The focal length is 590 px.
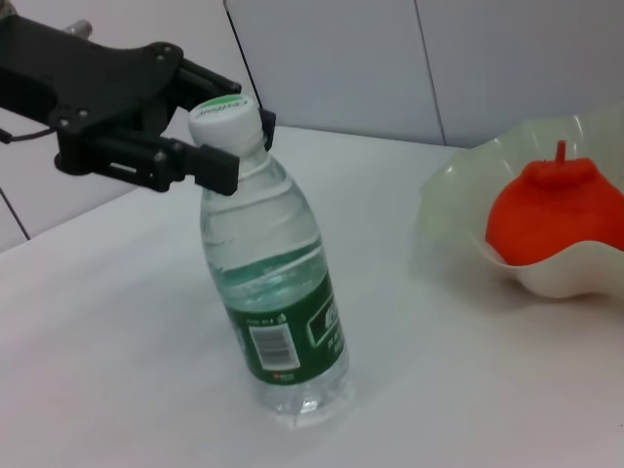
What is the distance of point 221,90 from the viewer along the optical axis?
1.018ft

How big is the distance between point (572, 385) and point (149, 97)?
0.252 meters

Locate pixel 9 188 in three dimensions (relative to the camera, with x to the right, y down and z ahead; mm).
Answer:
(-401, -61, 774)

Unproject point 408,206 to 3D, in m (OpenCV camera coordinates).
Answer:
(0.082, -0.027, 0.544)

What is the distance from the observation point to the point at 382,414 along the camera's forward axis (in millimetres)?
322

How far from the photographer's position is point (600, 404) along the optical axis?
0.287m

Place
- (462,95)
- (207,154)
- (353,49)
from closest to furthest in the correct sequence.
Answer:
(207,154), (462,95), (353,49)

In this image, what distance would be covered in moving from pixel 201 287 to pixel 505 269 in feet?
0.923

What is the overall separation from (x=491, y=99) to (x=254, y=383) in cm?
37.5

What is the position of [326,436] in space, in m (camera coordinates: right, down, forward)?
(0.004, 0.108, 0.320)

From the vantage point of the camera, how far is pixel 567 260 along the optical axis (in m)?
0.312

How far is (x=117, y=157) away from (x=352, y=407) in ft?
0.605

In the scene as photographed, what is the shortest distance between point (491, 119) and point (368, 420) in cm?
37.9

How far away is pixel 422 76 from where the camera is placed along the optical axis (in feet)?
2.089

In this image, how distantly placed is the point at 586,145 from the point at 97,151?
36.0 centimetres

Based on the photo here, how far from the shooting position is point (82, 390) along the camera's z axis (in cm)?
43.1

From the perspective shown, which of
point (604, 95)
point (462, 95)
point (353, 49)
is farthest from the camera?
point (353, 49)

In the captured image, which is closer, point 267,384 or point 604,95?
point 267,384

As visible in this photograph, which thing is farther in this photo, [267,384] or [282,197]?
[267,384]

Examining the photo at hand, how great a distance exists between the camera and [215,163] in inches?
10.27

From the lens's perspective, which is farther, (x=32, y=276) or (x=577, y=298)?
(x=32, y=276)

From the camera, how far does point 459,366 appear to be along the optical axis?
13.30 inches

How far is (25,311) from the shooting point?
0.587m
